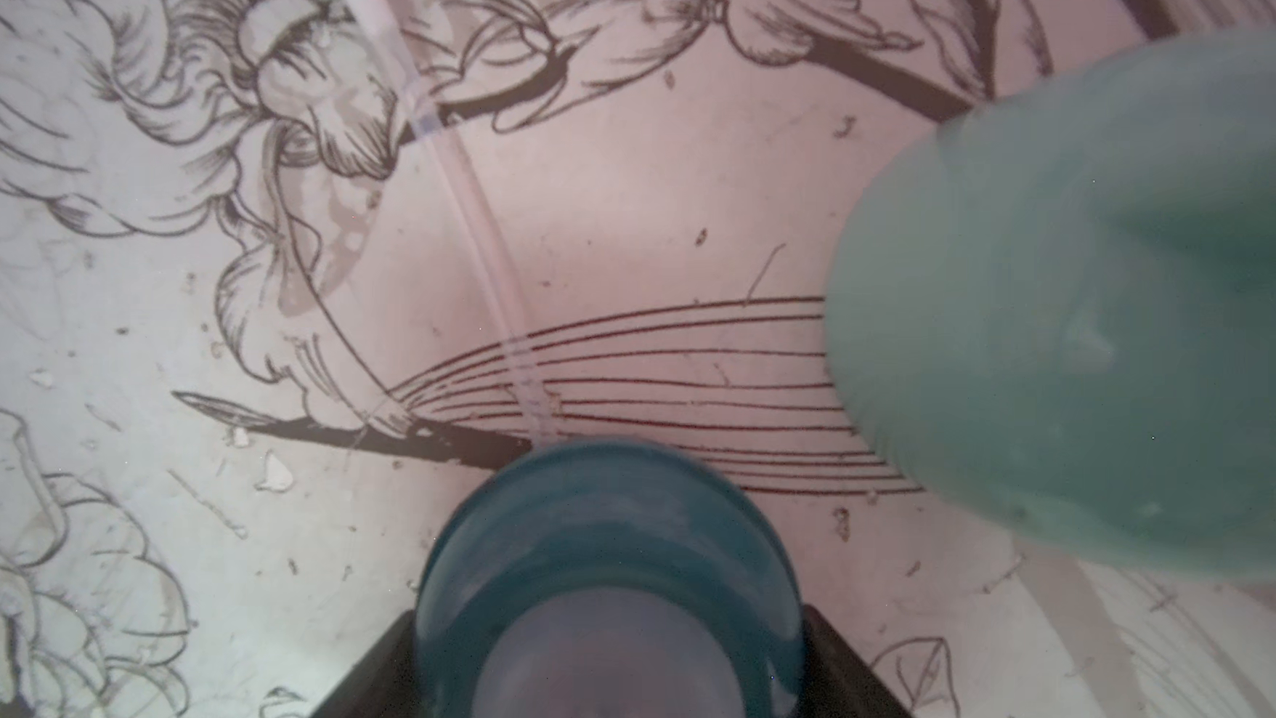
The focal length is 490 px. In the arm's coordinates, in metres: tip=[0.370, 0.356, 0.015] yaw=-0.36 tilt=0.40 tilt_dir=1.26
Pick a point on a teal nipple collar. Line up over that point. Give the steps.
Teal nipple collar: at (602, 535)
Where the gripper would land: (609, 628)
Error right in the image ≈ 0.000 m
Error up in the image ≈ 0.028 m
Image right, in the arm's axes = (cos(yaw), sin(yaw)) = (cos(-0.36), sin(-0.36)) = (0.936, -0.352)
Image up, in the arm's axes = (-sin(yaw), cos(yaw)) = (0.352, 0.936)
Move = error right × image right + error up × image up = 0.000 × (0.936, -0.352) + 0.028 × (0.352, 0.936) = (0.010, 0.026) m
New position = tip + move = (0.370, 0.356) + (0.010, 0.026) = (0.380, 0.382) m
Length of the move = √(0.010² + 0.026²) = 0.028 m
Already lined up (within 0.02 m)? 0.028 ≥ 0.02, so no
